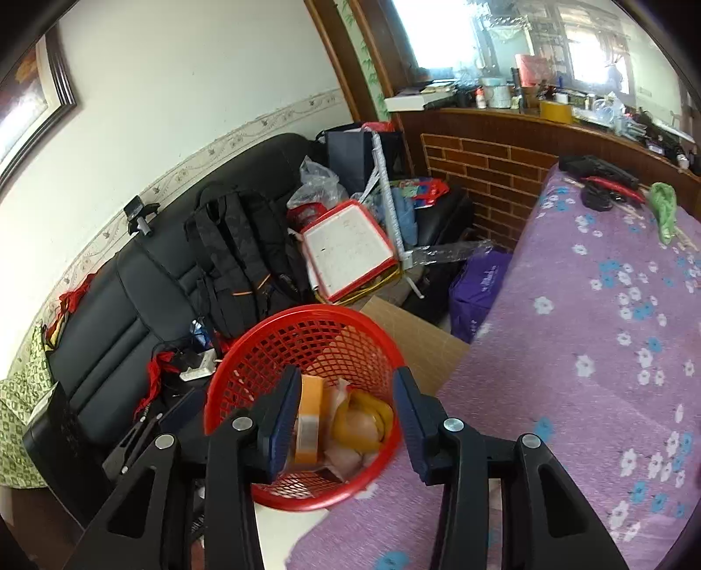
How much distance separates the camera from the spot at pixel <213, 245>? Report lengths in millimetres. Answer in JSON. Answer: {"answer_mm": 697}
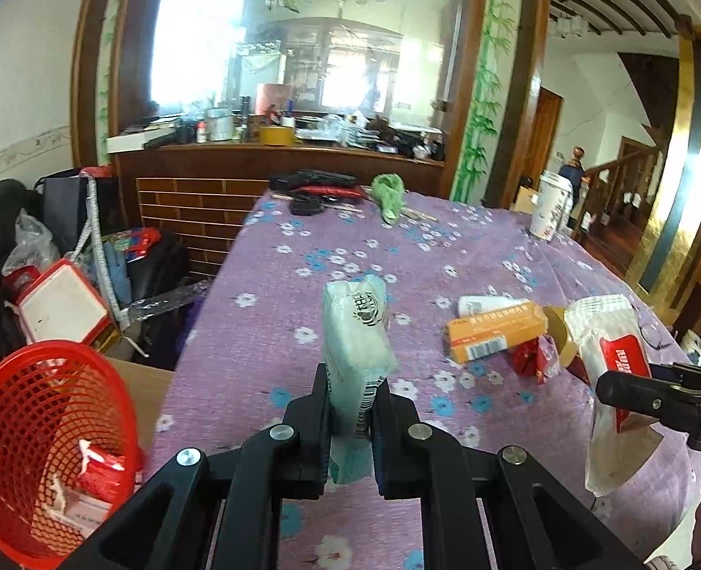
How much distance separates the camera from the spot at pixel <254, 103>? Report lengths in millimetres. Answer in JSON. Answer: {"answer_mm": 895}
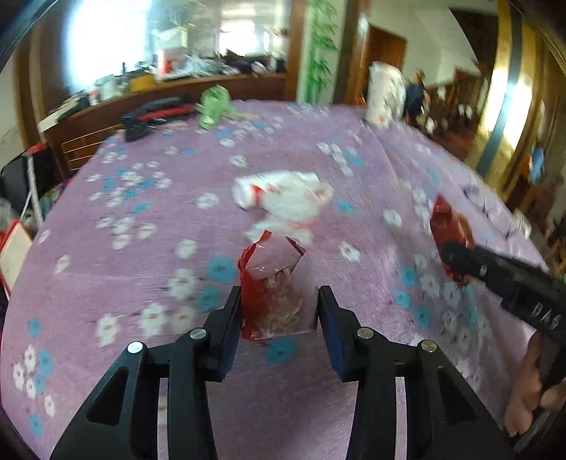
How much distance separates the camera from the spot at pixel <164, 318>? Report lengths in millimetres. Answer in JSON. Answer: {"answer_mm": 133}
